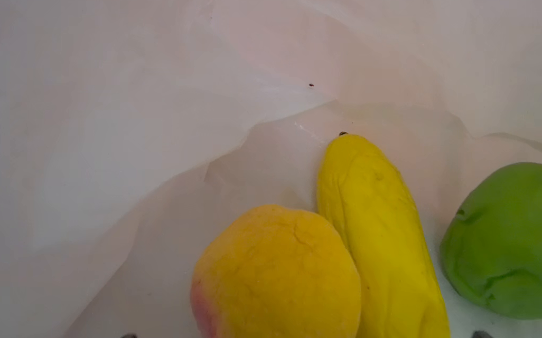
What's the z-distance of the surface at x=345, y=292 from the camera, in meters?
0.13m
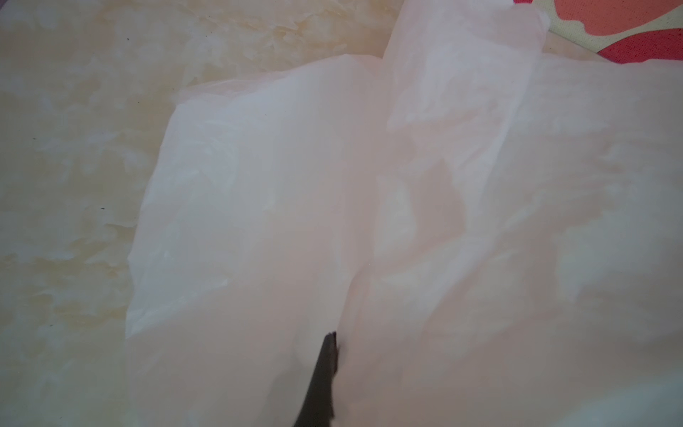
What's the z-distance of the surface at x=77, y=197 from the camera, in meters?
0.18m
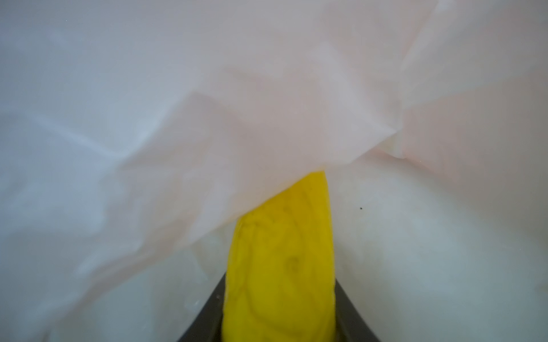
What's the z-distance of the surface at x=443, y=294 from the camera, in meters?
0.11m
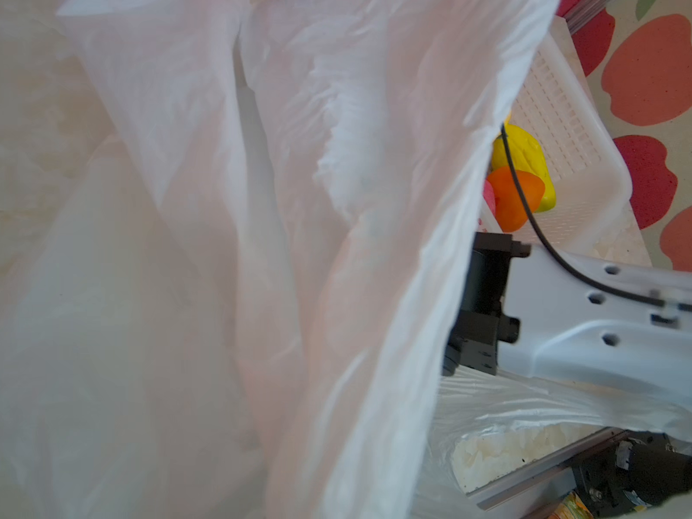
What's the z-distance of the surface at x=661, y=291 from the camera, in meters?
0.14m
